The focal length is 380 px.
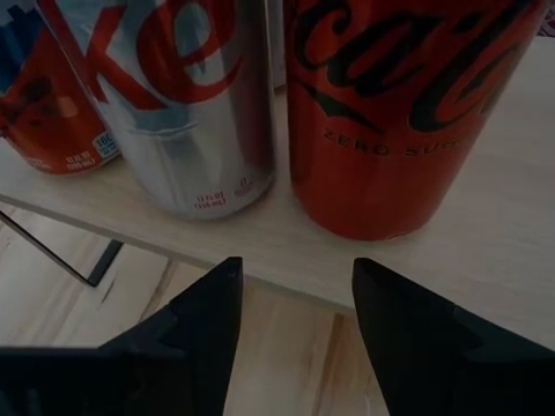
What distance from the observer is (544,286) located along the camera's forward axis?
0.148 meters

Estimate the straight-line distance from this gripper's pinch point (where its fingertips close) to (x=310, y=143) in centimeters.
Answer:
4.2

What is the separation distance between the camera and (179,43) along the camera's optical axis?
96 millimetres

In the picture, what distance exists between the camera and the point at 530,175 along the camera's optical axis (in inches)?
6.97

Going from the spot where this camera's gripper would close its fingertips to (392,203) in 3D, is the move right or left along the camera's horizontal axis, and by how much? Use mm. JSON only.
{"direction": "right", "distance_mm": 33}

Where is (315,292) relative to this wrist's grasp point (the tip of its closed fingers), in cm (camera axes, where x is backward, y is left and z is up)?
(-4.3, -0.8, -1.5)

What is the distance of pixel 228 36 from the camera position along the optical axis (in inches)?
4.04

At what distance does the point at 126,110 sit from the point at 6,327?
28.5 centimetres

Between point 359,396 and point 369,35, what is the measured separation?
24.8 centimetres

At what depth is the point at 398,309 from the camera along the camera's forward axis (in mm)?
78

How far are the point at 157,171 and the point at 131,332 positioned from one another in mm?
85

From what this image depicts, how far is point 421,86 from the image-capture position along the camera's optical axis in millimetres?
86

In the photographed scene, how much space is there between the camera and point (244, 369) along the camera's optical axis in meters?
0.271

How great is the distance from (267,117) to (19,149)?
4.58 inches

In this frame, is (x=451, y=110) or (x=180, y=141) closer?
(x=451, y=110)

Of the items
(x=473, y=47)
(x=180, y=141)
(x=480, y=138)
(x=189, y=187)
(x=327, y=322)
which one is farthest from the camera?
(x=327, y=322)

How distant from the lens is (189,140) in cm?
12.4

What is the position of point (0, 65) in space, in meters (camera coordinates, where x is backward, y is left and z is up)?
(-0.127, 0.097, 0.050)

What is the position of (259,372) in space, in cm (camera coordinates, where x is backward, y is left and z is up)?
(-27.0, 1.3, -12.0)

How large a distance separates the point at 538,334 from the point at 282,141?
13.5cm

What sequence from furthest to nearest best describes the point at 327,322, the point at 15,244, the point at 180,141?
the point at 15,244 > the point at 327,322 > the point at 180,141

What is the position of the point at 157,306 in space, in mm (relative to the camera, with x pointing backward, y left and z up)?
(-299, 97, -80)

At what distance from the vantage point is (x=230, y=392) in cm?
26.3

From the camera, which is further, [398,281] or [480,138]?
[480,138]

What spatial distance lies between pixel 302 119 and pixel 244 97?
0.022 m

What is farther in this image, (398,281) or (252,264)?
(252,264)

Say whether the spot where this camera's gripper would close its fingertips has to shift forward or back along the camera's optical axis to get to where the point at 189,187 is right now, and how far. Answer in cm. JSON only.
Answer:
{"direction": "forward", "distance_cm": 3.6}
